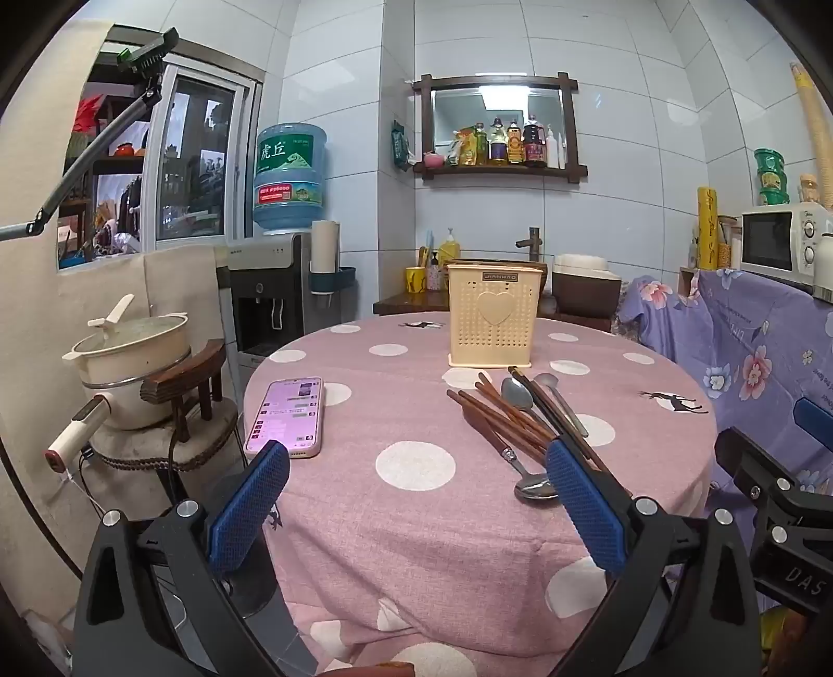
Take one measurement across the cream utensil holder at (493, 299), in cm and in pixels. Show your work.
Real size ~ 13.3 cm
Edges: (450, 315), (536, 315)
Size in pixels = 536 - 450 = 86 px
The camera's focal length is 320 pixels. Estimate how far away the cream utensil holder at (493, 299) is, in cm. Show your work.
Depth = focal length * real size / size in pixels = 320 * 13.3 / 86 = 49.5 cm
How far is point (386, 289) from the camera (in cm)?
119.0
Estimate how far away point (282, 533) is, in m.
0.210
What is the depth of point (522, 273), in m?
0.440
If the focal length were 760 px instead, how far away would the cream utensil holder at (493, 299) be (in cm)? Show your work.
Depth = focal length * real size / size in pixels = 760 * 13.3 / 86 = 117.5 cm
